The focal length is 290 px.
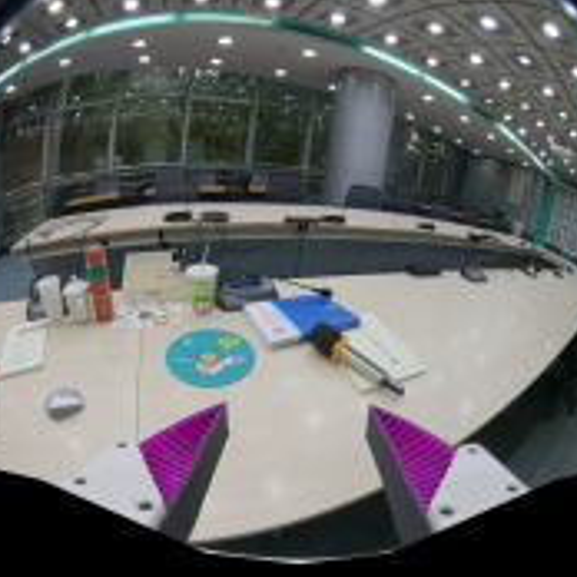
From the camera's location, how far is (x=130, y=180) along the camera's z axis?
4.469m

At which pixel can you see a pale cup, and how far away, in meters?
(203, 283), 0.784 meters

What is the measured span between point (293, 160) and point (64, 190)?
4565 millimetres

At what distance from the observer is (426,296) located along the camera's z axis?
1150 millimetres

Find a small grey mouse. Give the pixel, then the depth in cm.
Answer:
(64, 402), 40.9 cm

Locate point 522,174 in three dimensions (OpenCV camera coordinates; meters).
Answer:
(7.431, -3.817, 6.388)

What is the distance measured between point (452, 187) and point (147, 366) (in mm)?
10341

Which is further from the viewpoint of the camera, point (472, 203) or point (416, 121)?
point (472, 203)

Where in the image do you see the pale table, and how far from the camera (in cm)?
(492, 346), 82.0 cm

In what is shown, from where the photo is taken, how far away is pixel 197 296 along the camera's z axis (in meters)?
0.799

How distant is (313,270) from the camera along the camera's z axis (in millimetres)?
3078

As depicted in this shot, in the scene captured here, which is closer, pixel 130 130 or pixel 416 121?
pixel 130 130

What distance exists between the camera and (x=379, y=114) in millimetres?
3710

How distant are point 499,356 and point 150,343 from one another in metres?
1.070

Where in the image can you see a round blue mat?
(210, 356)

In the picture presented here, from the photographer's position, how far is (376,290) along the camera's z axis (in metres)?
1.148

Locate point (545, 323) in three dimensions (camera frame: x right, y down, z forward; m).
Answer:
(1.339, 0.164, 1.045)

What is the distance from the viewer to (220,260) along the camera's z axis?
2615 mm

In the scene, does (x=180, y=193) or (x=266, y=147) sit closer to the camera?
(x=180, y=193)

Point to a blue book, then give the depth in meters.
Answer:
(303, 316), 0.841 meters

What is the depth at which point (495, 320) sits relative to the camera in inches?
40.06

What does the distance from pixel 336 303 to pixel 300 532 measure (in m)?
1.059
